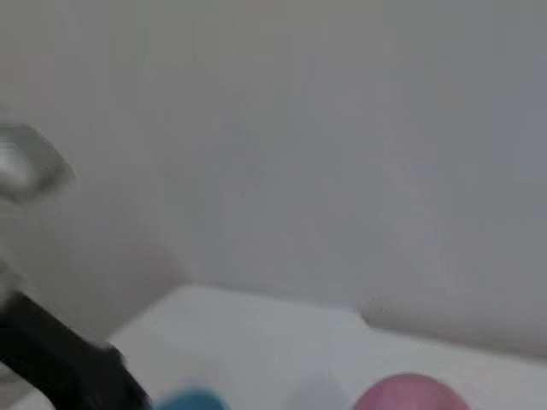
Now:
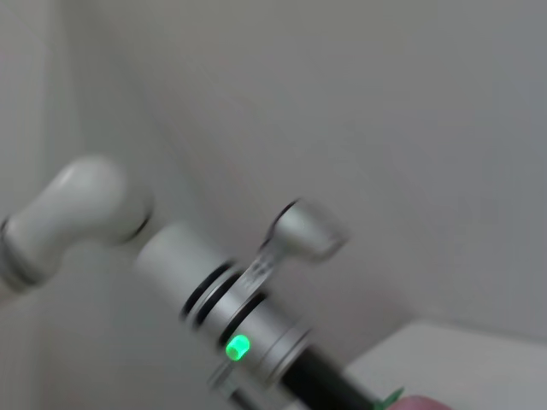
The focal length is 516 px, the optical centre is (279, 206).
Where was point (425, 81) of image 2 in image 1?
[186, 31]
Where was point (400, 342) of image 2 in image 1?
[167, 299]
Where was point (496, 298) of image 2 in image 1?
[251, 251]
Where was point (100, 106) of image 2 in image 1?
out of view
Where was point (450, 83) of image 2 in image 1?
[209, 36]
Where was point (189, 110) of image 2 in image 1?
out of view
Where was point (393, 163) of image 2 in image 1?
[160, 116]
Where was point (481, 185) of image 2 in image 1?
[238, 142]
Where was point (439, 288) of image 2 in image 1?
[205, 244]
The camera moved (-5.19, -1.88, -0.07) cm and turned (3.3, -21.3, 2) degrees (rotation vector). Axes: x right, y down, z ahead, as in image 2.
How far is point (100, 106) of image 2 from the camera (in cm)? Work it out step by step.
In image 1: out of view, so can't triangulate
Depth by eye ≈ 102.4 cm
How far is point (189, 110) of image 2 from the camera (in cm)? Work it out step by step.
In image 1: out of view, so can't triangulate
Depth by eye ≈ 107.5 cm
